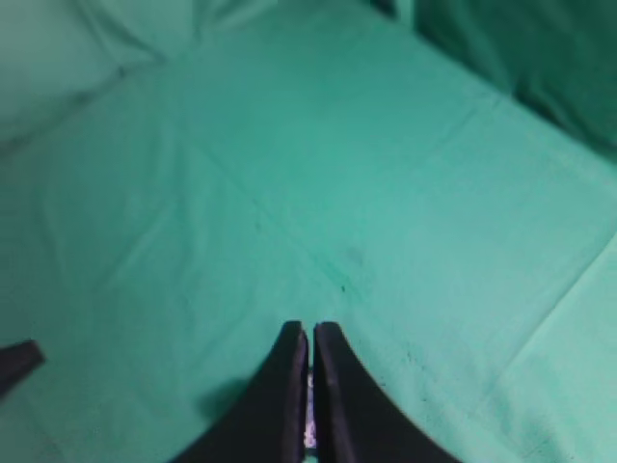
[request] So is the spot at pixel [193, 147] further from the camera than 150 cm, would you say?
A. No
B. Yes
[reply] A
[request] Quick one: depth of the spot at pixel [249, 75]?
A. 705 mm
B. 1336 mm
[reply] A
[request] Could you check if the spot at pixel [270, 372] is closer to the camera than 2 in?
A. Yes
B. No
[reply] B
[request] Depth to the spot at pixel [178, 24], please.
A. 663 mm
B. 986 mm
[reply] A
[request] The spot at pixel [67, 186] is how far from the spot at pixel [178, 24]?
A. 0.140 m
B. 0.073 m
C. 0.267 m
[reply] C
